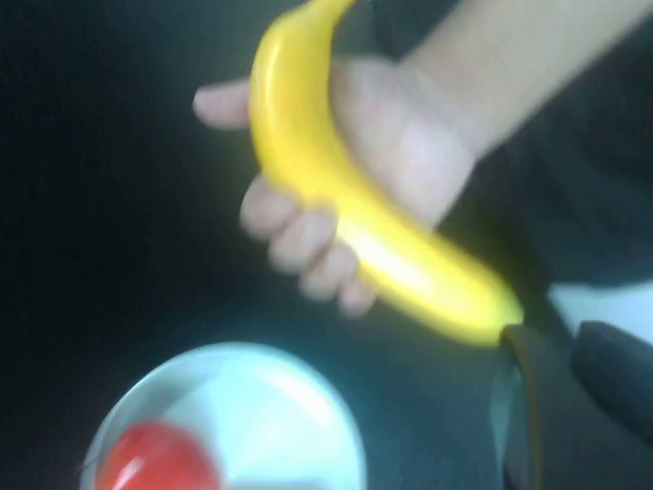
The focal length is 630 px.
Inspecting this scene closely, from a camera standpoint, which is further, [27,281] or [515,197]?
[515,197]

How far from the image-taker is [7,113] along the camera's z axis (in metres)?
0.447

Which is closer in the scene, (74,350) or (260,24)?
(74,350)

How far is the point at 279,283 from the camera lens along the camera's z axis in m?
0.482

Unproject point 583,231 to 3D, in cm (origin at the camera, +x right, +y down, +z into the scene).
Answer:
(21.3, -1.1, 53.3)

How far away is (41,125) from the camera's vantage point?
45.3cm

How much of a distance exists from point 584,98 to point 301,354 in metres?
0.274

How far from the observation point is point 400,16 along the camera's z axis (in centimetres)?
56.1

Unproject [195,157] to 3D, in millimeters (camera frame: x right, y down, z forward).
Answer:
(-99, -66, 484)

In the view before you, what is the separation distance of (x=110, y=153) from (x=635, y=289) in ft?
1.528

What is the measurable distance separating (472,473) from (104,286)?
312mm

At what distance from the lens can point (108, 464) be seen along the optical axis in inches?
14.71

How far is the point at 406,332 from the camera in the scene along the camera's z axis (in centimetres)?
50.7

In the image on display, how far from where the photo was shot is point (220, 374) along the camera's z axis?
447 millimetres

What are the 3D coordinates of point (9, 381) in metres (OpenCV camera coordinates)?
(-0.204, 0.088, 0.409)

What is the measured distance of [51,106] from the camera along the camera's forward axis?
1.505 feet

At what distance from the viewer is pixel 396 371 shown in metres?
0.497

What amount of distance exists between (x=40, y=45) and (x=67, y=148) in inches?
3.16

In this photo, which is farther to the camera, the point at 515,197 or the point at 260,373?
the point at 515,197

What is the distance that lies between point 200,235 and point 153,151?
0.072 metres

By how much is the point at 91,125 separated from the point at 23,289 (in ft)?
0.416
